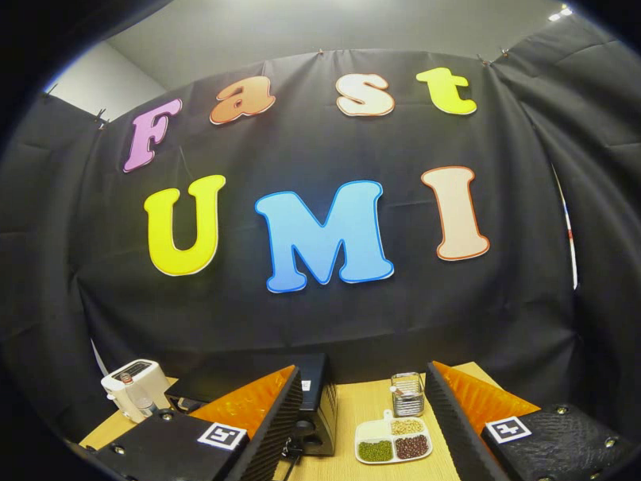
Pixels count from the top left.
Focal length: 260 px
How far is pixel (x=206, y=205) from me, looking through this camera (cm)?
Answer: around 68.1 centimeters
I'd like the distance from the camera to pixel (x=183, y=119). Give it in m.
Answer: around 0.723 meters
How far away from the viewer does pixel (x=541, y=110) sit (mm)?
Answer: around 503 millimeters
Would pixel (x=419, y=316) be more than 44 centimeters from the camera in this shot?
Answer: yes
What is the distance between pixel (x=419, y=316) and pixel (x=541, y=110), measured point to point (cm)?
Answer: around 89.8 centimeters
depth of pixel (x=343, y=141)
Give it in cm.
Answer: around 66.0 centimeters
